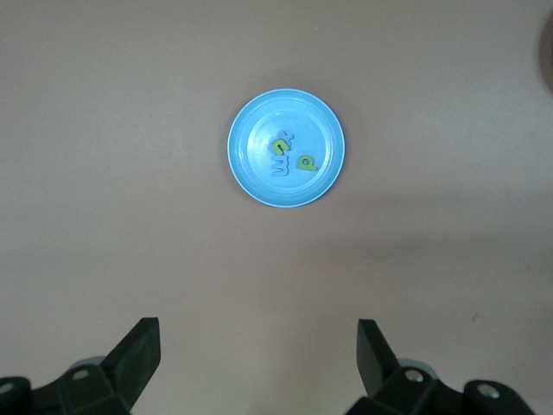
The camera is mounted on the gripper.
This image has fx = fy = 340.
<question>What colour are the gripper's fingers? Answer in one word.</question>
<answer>Black</answer>
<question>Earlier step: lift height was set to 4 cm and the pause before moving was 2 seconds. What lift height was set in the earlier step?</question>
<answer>It was 4 cm.</answer>
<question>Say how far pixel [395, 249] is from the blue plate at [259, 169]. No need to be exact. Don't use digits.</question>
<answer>Twenty-nine centimetres.</answer>
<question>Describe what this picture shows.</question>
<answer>A round blue plate holding a few small green and blue letter-shaped pieces sits on a plain pale surface, with two dark gripper fingers at the bottom of the view.</answer>
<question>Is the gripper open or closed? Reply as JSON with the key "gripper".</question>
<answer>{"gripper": "open"}</answer>
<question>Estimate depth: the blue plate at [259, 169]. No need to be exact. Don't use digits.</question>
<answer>Fifty-nine centimetres.</answer>
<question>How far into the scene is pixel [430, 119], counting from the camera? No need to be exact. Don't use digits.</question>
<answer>Fifty-eight centimetres.</answer>
